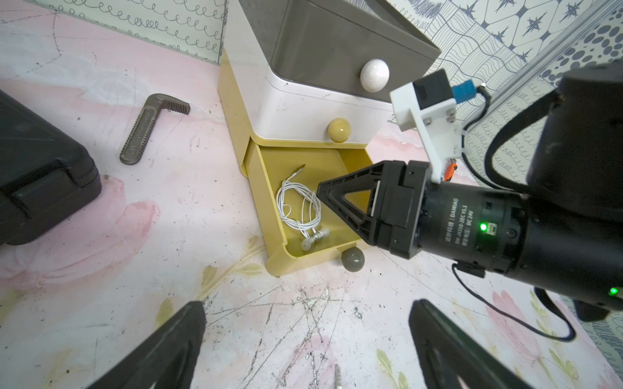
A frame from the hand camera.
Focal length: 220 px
1. Looking at this frame, how far are the fingertips from the wired earphones at column 300, row 226, in m? Number only.
0.191
